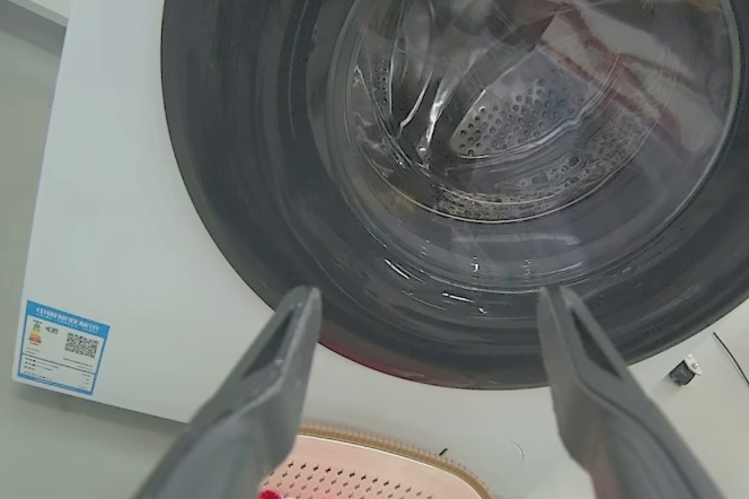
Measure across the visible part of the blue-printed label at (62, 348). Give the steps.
Real span ≈ 7.4 cm
Edges: (21, 338), (101, 359)
Apparent span = sqrt((101 - 21)^2 + (359 - 338)^2) = 83 px
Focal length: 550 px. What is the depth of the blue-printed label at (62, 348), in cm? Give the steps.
Depth = focal length * real span / apparent span = 550 * 7.4 / 83 = 49.0 cm
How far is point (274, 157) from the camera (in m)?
0.396
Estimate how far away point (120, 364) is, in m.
0.536
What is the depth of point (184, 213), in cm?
43.7
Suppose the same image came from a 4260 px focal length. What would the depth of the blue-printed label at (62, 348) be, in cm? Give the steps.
Depth = focal length * real span / apparent span = 4260 * 7.4 / 83 = 379.8 cm
